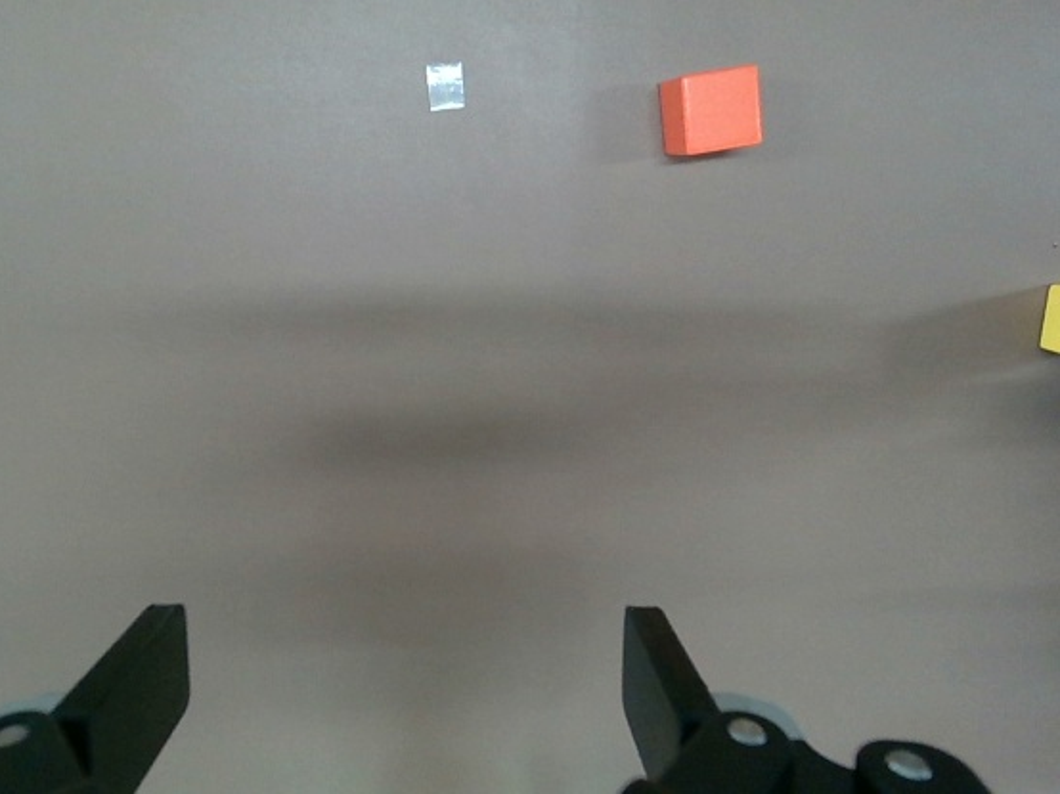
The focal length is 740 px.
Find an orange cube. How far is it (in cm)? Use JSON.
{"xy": [708, 110], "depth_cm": 46.6}
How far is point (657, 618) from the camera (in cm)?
14.3
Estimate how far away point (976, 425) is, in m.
0.579
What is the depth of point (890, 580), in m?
0.613
